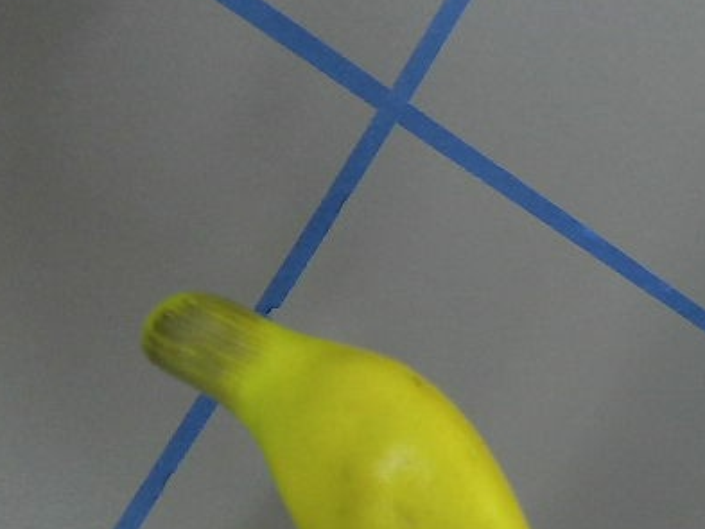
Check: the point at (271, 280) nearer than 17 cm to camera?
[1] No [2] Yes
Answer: 1
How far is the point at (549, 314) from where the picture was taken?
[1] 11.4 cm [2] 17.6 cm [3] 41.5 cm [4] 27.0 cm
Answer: 3
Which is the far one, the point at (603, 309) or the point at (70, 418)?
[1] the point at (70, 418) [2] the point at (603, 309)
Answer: 2
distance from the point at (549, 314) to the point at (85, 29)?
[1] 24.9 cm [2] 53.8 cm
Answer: 1
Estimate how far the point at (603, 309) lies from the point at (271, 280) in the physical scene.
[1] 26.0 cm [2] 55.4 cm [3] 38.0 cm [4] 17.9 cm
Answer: 4
